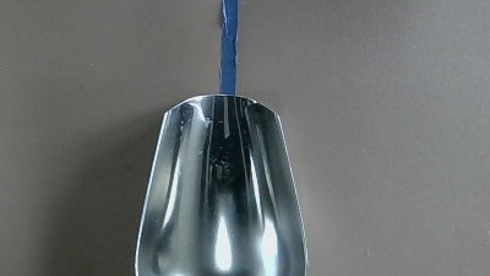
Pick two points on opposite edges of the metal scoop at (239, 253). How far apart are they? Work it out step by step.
Physical size ≈ 10.0 cm
Edge pixels: (138, 236), (305, 264)
Size in pixels = √((305 − 138)² + (264 − 236)²) = 169 px
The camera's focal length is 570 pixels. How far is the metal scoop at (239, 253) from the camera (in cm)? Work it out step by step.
Depth = focal length × physical size / size in pixels = 570 × 10.0 / 169 = 33.7 cm
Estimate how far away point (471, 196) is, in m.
0.349
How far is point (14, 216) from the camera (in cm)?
37.9
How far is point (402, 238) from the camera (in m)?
0.353
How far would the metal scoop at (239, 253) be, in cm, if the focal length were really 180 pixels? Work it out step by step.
Depth = focal length × physical size / size in pixels = 180 × 10.0 / 169 = 10.7 cm
